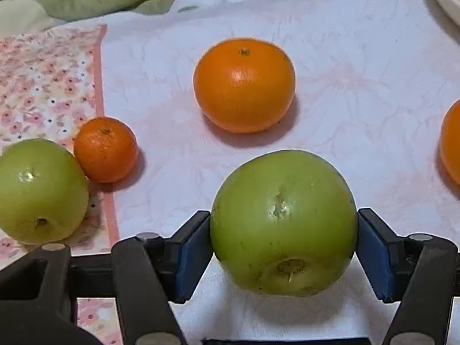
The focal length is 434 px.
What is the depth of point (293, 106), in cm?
27.0
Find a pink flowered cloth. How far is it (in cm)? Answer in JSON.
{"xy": [8, 89], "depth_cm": 27.5}
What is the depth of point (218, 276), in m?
0.20
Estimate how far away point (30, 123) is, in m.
0.26
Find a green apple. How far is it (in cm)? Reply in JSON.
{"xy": [283, 230], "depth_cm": 12.6}
